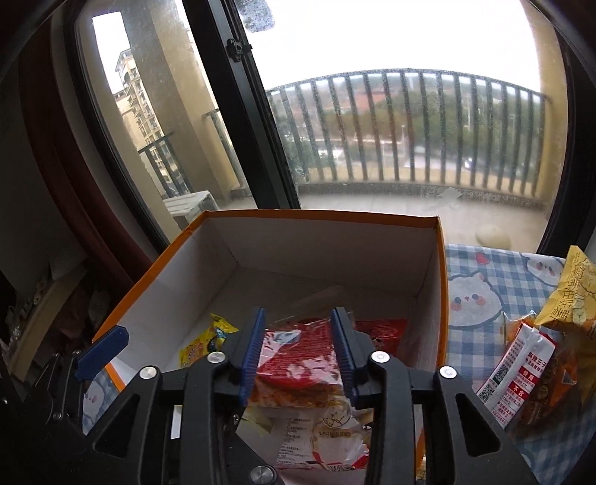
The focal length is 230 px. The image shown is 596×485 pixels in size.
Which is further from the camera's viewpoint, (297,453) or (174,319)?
(174,319)

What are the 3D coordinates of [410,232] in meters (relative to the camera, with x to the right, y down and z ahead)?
(0.101, -0.021, 0.185)

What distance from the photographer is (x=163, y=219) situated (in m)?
1.055

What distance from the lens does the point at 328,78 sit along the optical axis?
351 mm

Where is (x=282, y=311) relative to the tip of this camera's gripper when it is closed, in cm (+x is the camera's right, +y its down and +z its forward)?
(-1.9, 3.2, 14.9)

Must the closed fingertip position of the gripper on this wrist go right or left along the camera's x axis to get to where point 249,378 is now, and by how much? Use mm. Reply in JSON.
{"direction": "left", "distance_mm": 19}

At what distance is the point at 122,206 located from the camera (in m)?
0.861

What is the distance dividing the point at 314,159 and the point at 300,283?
1.092 feet

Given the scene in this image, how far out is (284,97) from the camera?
0.409m

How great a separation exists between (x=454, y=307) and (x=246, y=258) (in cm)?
29.1

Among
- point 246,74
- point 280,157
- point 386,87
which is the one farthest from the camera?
point 280,157

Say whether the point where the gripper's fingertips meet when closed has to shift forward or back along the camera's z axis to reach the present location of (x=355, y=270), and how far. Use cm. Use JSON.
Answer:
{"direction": "forward", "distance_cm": 12.1}

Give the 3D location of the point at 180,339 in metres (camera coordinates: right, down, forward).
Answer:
(-0.157, 0.112, 0.266)

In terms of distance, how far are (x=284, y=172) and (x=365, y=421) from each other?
1.706ft

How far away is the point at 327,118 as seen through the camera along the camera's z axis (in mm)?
419

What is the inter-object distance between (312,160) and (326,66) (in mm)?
227

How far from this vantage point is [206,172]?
2.159 meters

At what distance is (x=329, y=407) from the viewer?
0.133 m

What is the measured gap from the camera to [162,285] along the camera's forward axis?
0.791ft

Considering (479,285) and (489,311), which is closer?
(489,311)

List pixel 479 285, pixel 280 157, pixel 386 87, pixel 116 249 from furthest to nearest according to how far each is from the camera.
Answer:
pixel 116 249, pixel 280 157, pixel 386 87, pixel 479 285

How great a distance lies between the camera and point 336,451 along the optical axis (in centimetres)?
11.0

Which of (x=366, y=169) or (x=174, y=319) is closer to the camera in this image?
(x=174, y=319)

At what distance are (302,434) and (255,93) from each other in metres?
0.556

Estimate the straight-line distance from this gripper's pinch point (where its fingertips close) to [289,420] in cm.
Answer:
9.1

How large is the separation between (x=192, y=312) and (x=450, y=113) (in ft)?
1.839

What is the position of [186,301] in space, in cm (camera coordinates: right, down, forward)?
(-14.6, 6.0, 27.7)
